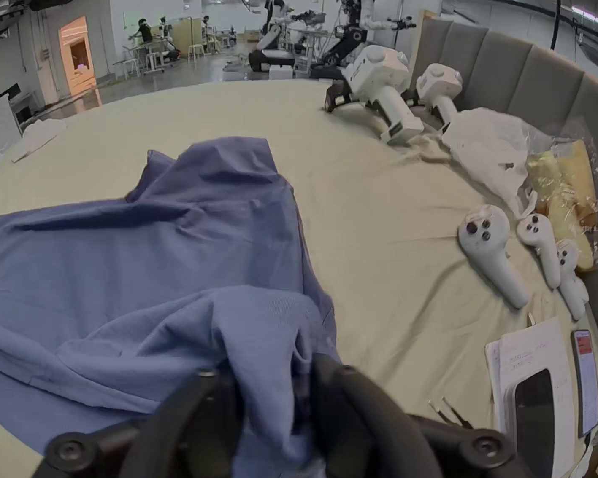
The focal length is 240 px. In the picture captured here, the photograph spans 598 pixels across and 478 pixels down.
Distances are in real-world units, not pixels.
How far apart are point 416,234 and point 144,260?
29.4 cm

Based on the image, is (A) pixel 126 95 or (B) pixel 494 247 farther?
(A) pixel 126 95

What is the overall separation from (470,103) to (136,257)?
81.4 centimetres

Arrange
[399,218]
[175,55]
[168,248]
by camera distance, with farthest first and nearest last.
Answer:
[175,55] → [399,218] → [168,248]

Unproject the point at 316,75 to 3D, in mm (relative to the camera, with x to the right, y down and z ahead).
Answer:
(197, -1611, 2016)

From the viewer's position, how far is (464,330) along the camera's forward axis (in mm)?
184

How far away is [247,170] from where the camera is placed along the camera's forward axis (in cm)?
26.0

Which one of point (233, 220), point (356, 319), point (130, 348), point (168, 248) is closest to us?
point (130, 348)

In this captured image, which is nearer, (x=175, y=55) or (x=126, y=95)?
(x=126, y=95)

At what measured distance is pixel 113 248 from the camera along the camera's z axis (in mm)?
203

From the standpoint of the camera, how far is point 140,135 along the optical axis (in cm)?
39.0

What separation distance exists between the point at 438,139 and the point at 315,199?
1.225 feet

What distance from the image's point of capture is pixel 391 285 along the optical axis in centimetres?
21.2

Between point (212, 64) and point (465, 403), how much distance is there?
5522 millimetres

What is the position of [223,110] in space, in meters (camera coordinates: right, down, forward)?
(-0.166, -0.297, 0.483)

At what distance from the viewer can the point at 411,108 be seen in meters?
0.607

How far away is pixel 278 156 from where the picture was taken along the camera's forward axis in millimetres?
345

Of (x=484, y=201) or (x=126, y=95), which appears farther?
(x=126, y=95)

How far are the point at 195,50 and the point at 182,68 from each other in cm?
158.9

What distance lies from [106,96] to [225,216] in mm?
4938

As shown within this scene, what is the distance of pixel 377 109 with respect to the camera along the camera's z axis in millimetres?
453

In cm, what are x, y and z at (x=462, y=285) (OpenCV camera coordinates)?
(17.9, 4.7, 21.9)

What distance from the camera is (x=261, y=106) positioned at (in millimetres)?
508
